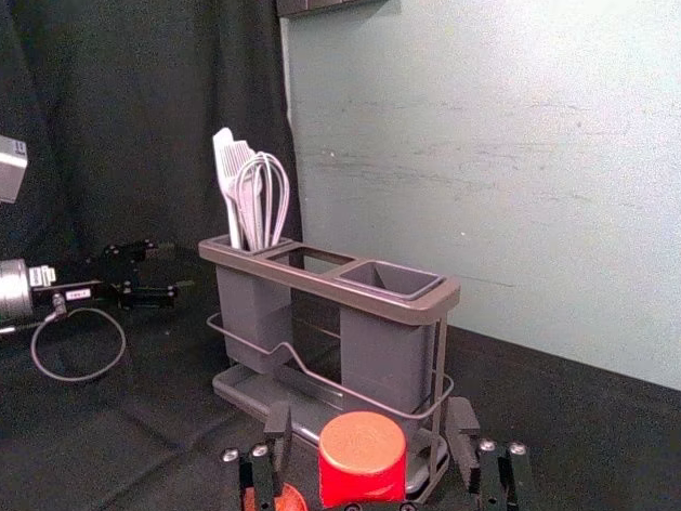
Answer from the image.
> How far off is the surface at (25, 369) from whoever took this picture? Roughly is fine.
The camera is 0.49m from the surface at (25, 369).
> please estimate depth for the cap near (363, 451)
Roughly is fine.
Looks like 0.13m.
> how far away is the surface at (441, 170) from the camera in this shot
Roughly is fine.
Looks like 0.82m.
